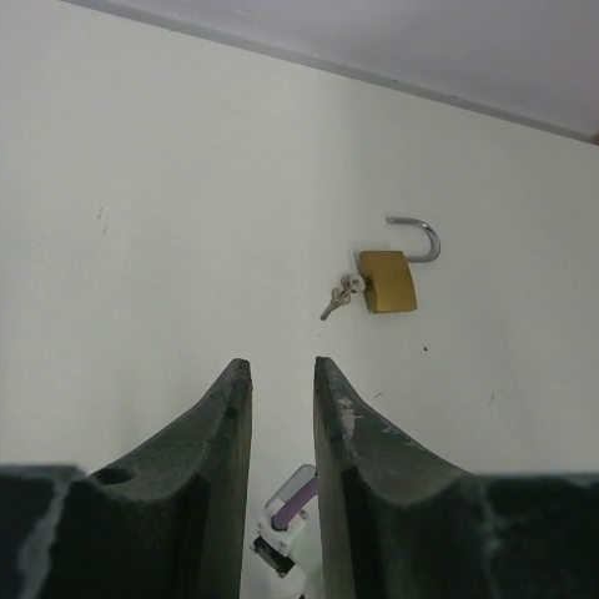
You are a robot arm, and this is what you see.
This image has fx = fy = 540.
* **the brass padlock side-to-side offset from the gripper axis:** 10.3 cm to the right
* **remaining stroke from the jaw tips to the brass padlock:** 29.5 cm
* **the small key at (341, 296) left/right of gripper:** Right
